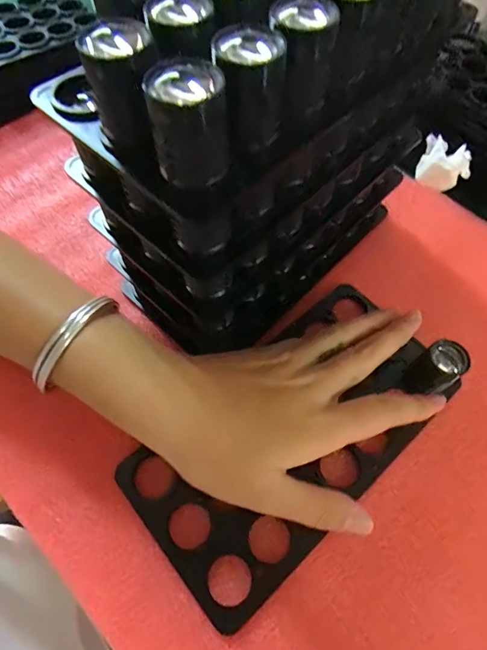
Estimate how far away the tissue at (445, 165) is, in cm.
32.3
